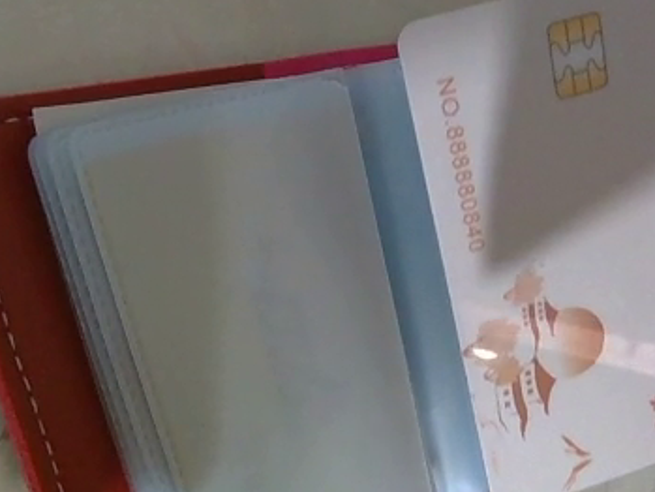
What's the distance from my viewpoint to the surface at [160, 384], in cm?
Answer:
approx. 9.8 centimeters
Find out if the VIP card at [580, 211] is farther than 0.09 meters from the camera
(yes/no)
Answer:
yes
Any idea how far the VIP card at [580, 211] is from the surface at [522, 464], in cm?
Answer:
approx. 4.6 centimeters
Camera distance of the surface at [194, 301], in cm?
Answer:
approx. 10.3 centimeters
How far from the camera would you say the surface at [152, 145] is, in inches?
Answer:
approx. 3.9 inches
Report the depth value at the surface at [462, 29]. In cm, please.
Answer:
approx. 11.0 centimeters
